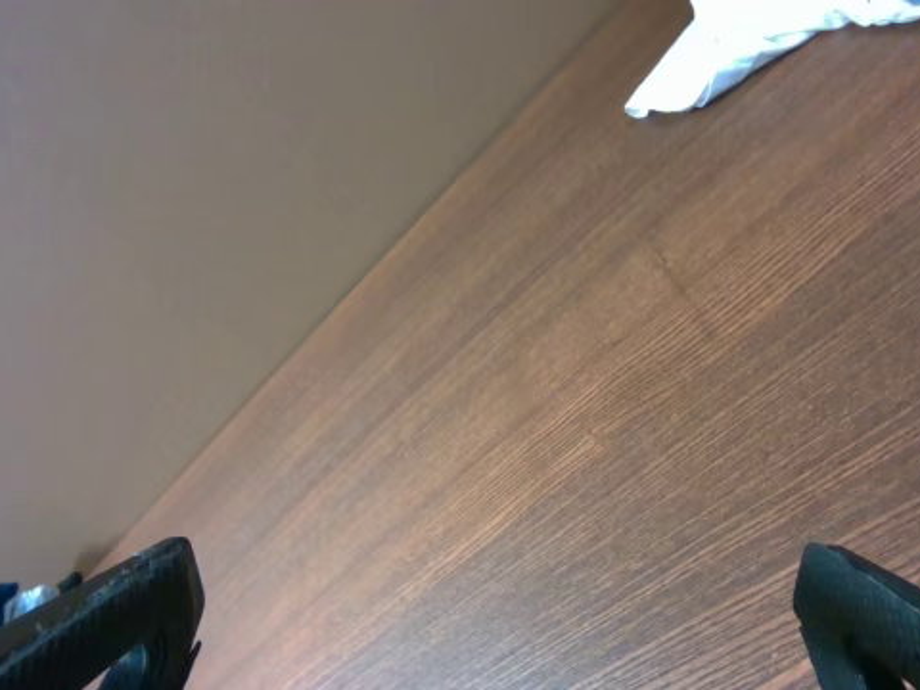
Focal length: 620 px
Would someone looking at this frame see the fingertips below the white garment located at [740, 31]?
yes
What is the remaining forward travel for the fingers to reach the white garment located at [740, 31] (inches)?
14
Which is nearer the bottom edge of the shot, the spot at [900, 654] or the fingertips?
the spot at [900, 654]
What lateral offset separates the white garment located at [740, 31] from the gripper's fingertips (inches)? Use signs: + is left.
-5
